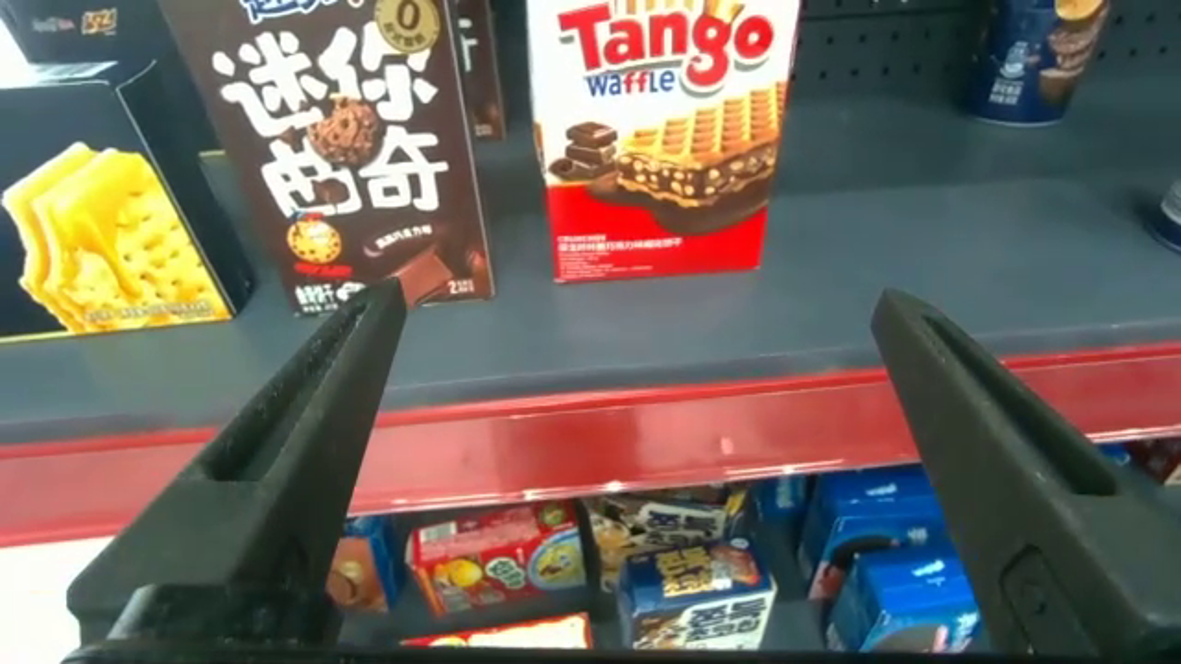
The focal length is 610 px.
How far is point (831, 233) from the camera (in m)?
0.316
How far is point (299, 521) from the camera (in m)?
0.080
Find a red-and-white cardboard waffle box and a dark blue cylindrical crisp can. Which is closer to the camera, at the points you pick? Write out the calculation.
Red-and-white cardboard waffle box: at (667, 128), depth ~ 24.2 cm
Dark blue cylindrical crisp can: at (1043, 54), depth ~ 38.1 cm
Depths: 24.2 < 38.1
Closer to the camera: red-and-white cardboard waffle box
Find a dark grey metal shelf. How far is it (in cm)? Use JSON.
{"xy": [811, 303], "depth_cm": 26.9}
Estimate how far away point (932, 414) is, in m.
0.104
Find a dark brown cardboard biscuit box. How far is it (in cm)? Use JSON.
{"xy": [351, 150], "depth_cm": 22.5}
